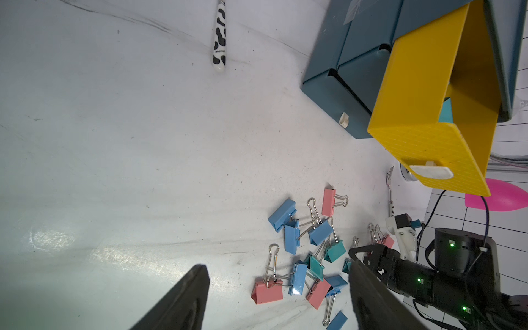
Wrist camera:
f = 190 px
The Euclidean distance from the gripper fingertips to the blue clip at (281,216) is 211 mm.
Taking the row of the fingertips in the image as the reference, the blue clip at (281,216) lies above it.
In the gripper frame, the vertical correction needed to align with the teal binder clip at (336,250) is 235 mm down.
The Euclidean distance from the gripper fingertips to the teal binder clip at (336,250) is 342 mm.
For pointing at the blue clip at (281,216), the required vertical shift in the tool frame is down.
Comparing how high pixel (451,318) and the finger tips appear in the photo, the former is lower.
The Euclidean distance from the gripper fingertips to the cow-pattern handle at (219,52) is 245 mm.
